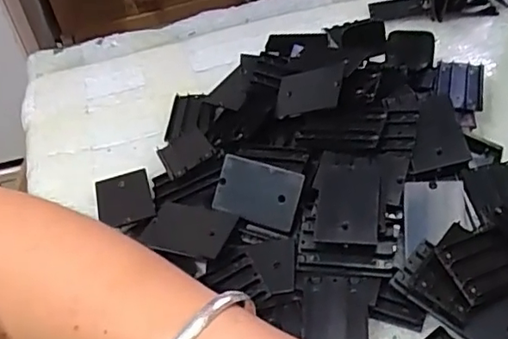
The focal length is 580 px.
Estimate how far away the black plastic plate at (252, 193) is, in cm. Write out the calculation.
Edge pixels: (217, 183), (297, 205)
Real size ≈ 5.3 cm
Size in pixels = √((297 − 217)² + (205 − 183)²) = 83 px
Depth = focal length × real size / size in pixels = 580 × 5.3 / 83 = 37.0 cm
